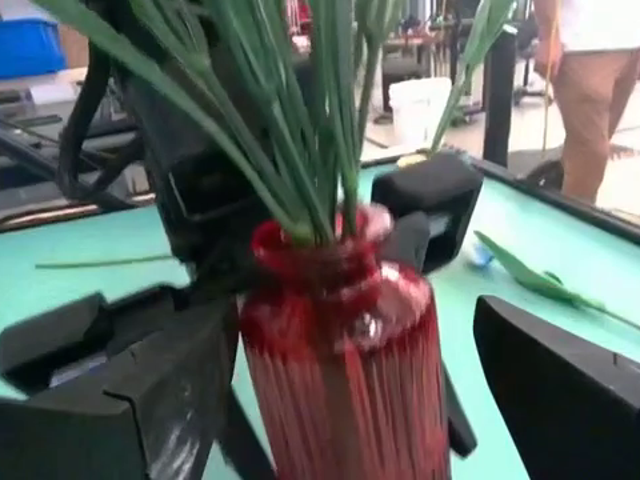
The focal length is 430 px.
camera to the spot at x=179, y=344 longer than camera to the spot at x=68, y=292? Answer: no
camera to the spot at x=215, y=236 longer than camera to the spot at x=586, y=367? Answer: yes
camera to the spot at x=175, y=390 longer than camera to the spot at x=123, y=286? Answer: no
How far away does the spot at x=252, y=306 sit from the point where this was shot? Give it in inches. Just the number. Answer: 4.3
